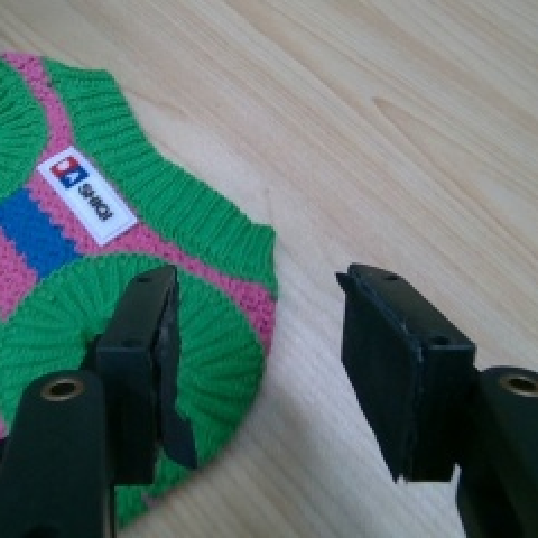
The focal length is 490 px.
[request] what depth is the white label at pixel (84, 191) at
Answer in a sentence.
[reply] The white label at pixel (84, 191) appears at a camera distance of 155 millimeters.
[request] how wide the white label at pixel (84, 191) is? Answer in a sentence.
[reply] The span of the white label at pixel (84, 191) from edge to edge is 15 millimeters.
